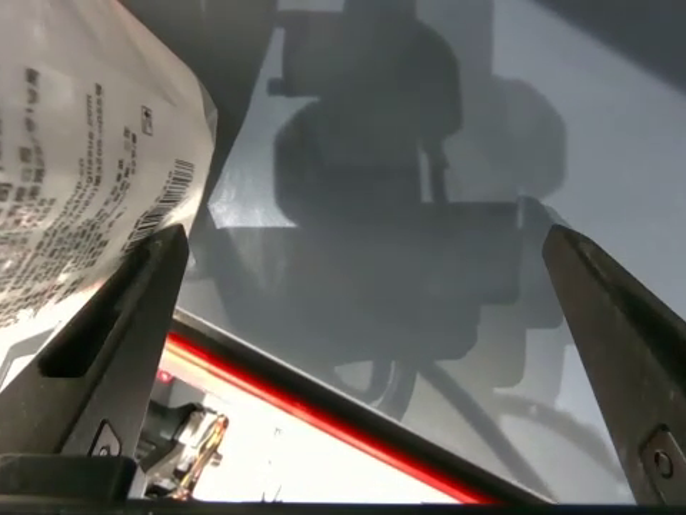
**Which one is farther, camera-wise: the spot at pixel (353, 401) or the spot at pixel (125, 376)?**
spot at pixel (353, 401)

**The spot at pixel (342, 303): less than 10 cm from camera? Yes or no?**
No

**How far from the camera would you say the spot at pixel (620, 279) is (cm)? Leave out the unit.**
9.7

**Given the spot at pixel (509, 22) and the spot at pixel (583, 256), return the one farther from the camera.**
spot at pixel (509, 22)

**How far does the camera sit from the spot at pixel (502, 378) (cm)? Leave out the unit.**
14.5

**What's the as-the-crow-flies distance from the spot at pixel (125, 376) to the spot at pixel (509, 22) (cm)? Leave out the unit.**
14.1

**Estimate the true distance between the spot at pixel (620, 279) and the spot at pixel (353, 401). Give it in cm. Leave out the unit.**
8.8

